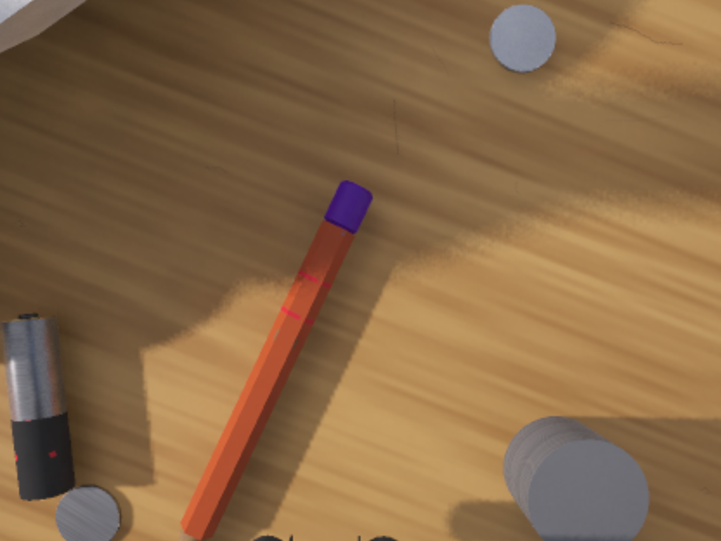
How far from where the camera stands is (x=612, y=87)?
0.581ft

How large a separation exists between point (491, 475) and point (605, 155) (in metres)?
0.100

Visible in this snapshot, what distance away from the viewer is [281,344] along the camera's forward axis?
0.166m

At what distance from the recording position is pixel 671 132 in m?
0.177

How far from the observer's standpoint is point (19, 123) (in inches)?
6.95

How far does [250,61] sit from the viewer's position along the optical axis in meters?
0.177

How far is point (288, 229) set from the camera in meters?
0.176

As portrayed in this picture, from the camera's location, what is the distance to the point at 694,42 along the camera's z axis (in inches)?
6.98

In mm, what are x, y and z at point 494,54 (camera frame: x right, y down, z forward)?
(38, -61, 175)

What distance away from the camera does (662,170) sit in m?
0.177

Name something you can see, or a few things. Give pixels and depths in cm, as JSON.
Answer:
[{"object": "battery", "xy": [37, 406], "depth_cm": 16.2}, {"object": "cylinder", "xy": [576, 488], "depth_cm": 15.0}, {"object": "coin", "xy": [89, 517], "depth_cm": 17.3}, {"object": "pencil", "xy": [271, 371], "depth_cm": 16.6}]

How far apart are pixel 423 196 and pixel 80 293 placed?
0.343 ft

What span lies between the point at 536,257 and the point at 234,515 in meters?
0.118

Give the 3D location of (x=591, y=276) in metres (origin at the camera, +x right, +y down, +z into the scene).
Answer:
(0.068, 0.002, 0.176)
